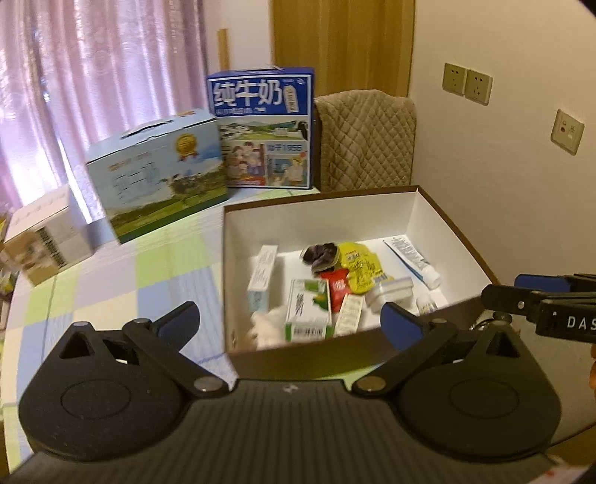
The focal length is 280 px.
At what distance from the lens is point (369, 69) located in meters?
0.688

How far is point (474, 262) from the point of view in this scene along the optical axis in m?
0.324

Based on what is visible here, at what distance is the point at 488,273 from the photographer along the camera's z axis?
296 millimetres

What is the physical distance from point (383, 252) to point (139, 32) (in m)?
1.413

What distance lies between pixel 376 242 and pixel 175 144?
433 mm

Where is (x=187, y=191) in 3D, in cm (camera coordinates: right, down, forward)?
(-22.0, -10.0, 56.2)

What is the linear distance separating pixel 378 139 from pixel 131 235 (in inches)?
28.57

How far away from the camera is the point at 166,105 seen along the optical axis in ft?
3.967

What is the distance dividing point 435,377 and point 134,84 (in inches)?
60.03

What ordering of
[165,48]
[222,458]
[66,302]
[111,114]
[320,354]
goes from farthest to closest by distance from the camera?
[111,114] → [165,48] → [66,302] → [320,354] → [222,458]

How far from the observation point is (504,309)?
140 millimetres

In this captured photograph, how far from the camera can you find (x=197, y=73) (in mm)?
1155

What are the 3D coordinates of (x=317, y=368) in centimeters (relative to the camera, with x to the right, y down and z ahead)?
(2.9, 14.4, 28.3)

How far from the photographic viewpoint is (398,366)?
66mm

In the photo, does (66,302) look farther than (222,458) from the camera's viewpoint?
Yes

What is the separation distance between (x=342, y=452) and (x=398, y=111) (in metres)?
0.907

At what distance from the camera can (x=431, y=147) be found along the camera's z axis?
32.75 inches

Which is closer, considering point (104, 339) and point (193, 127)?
point (104, 339)

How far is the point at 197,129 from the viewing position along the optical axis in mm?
493

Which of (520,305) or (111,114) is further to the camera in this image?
(111,114)

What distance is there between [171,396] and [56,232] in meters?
0.585

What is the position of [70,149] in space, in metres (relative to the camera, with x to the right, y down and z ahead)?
(-1.144, -0.457, 1.056)

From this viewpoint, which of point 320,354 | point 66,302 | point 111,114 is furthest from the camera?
point 111,114
